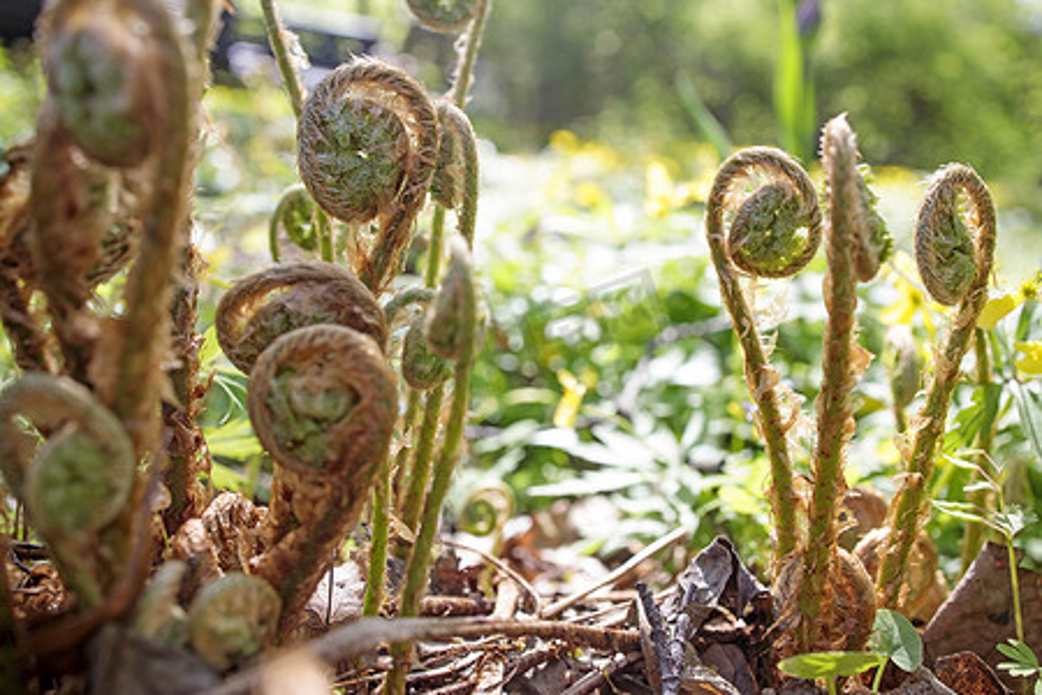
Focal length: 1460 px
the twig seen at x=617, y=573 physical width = 0.3 centimetres.
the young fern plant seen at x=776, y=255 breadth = 3.9 centimetres.
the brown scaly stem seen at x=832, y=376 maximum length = 17.1 centimetres.
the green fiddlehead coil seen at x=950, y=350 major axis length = 15.4 centimetres.
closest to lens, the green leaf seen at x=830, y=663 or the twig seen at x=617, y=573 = The green leaf.
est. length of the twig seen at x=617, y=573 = 7.1 centimetres.
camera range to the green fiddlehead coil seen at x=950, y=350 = 51.1 centimetres.
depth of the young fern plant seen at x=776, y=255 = 48.6 centimetres.
